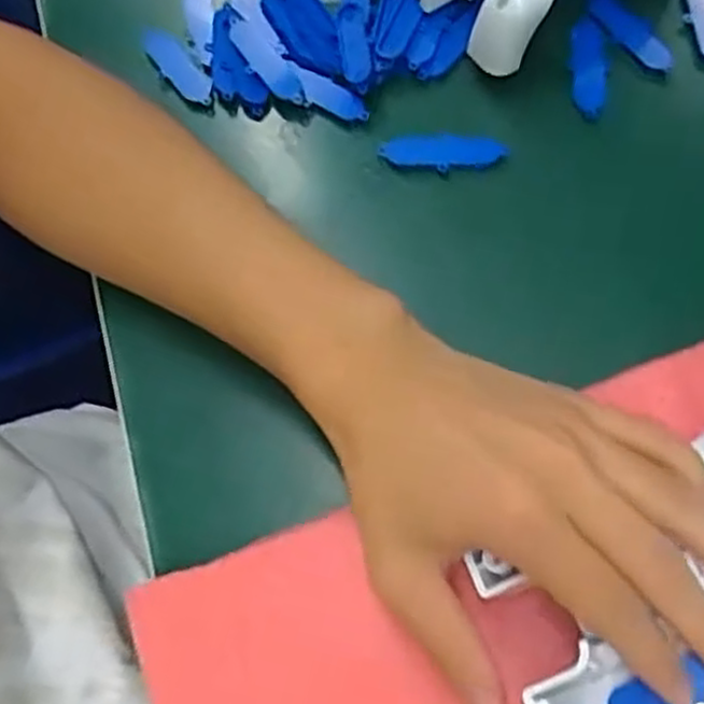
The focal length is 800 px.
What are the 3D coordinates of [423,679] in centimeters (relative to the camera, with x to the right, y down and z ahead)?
(2.6, 11.6, 28.7)

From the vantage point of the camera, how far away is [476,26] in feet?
1.178

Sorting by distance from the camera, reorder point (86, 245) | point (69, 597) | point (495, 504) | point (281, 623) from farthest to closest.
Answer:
point (69, 597), point (86, 245), point (281, 623), point (495, 504)

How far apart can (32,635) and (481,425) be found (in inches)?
9.08

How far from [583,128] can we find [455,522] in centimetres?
21.1

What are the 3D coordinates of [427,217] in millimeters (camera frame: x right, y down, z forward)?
(38, -66, 388)

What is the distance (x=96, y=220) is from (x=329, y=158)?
12.1 cm

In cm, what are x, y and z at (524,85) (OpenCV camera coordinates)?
(8.3, -12.8, 37.1)

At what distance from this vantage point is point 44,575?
1.200ft

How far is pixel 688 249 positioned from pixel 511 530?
192mm

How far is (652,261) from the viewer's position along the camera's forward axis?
367 mm

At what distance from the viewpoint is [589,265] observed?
376 millimetres

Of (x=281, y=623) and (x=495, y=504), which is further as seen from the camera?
(x=281, y=623)

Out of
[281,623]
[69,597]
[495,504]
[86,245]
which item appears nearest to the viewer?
[495,504]

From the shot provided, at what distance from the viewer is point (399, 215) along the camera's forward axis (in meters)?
0.394

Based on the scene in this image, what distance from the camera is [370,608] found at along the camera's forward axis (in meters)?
0.296

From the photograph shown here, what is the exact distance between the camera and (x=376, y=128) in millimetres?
378

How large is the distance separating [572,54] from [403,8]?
0.088 m

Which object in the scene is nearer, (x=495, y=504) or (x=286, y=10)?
(x=495, y=504)

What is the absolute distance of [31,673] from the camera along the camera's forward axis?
0.358 metres

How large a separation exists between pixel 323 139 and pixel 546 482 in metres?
0.220

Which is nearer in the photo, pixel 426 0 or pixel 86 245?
pixel 86 245

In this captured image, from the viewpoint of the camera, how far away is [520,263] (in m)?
0.385
